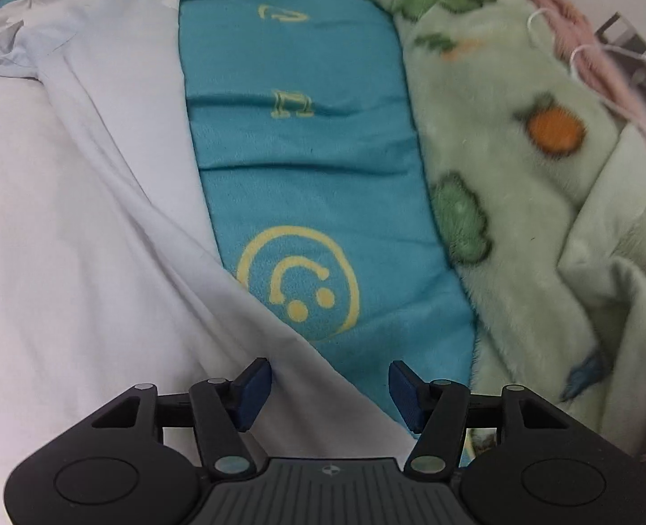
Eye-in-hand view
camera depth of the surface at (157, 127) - 18.5 centimeters
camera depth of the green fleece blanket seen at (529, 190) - 21.0 centimeters
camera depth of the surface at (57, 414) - 11.2 centimeters
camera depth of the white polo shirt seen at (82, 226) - 14.8 centimeters
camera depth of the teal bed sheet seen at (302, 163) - 22.2 centimeters
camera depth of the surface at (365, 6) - 37.5 centimeters
